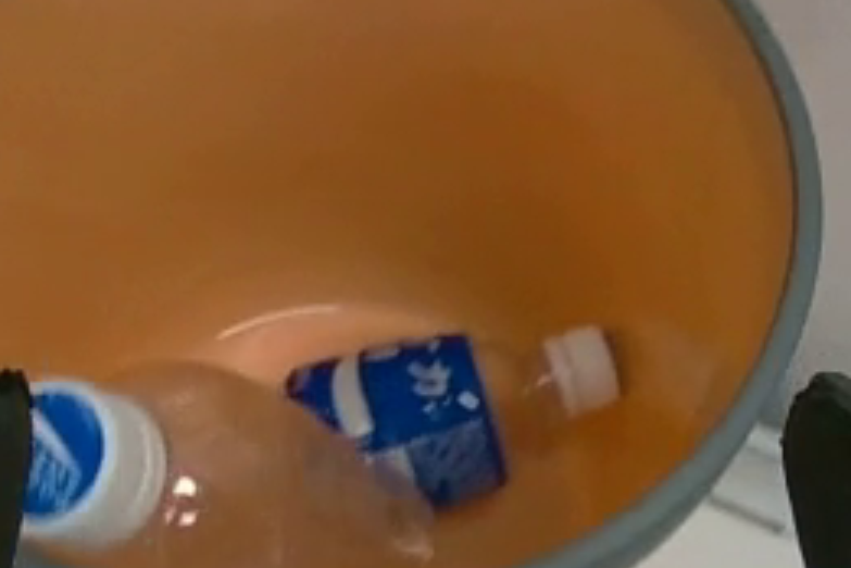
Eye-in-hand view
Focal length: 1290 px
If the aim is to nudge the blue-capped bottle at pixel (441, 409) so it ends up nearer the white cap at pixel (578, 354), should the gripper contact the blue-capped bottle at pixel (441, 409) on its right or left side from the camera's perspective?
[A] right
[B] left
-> B
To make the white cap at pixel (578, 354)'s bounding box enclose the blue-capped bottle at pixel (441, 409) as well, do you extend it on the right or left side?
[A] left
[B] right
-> A
